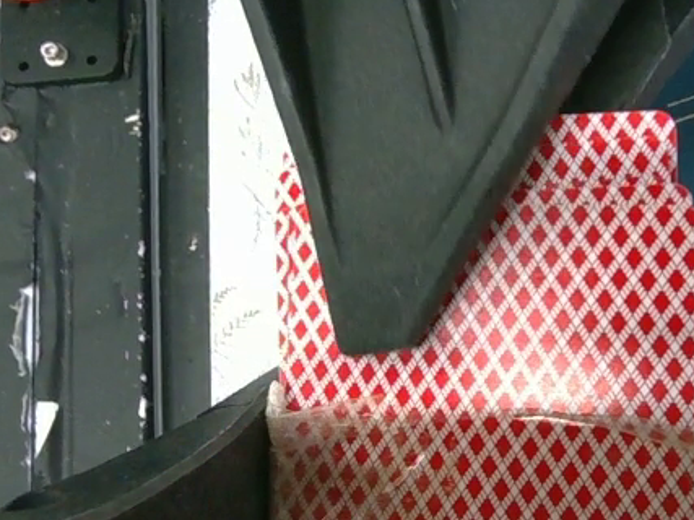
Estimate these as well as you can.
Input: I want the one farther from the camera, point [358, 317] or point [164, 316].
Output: My answer is point [164, 316].
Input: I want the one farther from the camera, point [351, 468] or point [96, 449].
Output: My answer is point [96, 449].
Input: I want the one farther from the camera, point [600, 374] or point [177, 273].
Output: My answer is point [177, 273].
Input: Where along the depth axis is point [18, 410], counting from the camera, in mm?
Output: Roughly 420 mm.
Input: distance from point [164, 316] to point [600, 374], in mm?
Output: It's about 354 mm.
